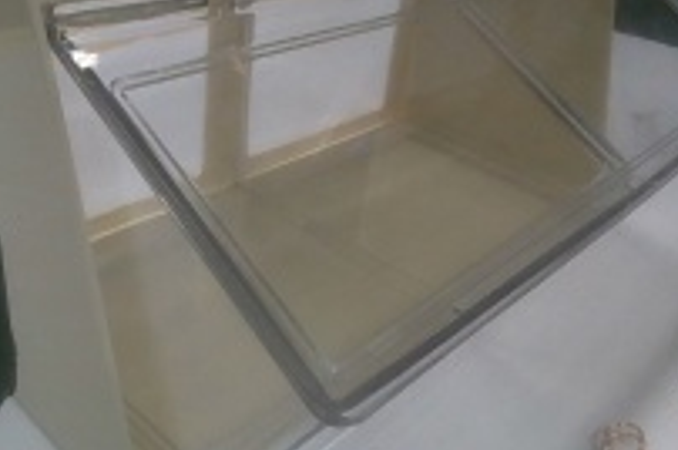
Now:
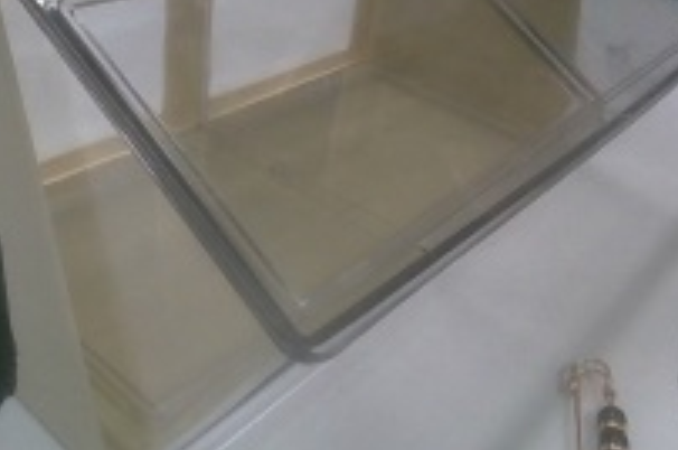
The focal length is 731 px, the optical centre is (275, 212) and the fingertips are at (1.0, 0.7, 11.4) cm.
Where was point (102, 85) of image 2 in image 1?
[144, 155]
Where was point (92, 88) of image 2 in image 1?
[135, 159]
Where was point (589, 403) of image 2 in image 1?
out of view
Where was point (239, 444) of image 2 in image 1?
out of view
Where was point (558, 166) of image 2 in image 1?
[590, 229]
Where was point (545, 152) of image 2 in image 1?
[576, 216]
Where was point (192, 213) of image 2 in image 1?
[228, 276]
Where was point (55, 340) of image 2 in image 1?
[99, 398]
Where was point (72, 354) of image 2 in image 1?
[114, 410]
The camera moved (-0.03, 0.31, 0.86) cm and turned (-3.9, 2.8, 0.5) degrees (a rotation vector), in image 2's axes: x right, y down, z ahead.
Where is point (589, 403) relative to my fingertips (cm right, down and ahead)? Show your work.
In image 1: out of view, so can't triangulate
Depth by eye ≈ 21.8 cm
Right of the camera = (x − centre x) × depth ÷ focal length = (589 − 275) × 21.8 ÷ 731 = 9.4 cm
Down from the camera = (y − centre y) × depth ÷ focal length = (403 − 212) × 21.8 ÷ 731 = 5.7 cm
Offset = (right, down, depth) − fingertips = (9.4, 5.7, 21.8) − (1.0, 0.7, 11.4) = (8.4, 5.0, 10.4) cm
Is that point where the fingertips would close? no
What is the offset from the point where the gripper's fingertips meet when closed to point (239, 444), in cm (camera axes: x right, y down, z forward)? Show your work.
In image 1: out of view, so can't triangulate
Depth by eye ≈ 19.4 cm
Right of the camera = (x − centre x) × depth ÷ focal length = (239 − 275) × 19.4 ÷ 731 = -1.0 cm
Down from the camera = (y − centre y) × depth ÷ focal length = (444 − 212) × 19.4 ÷ 731 = 6.2 cm
Offset = (right, down, depth) − fingertips = (-1.0, 6.2, 19.4) − (1.0, 0.7, 11.4) = (-2.0, 5.5, 8.0) cm
Is that point where the fingertips would close? no
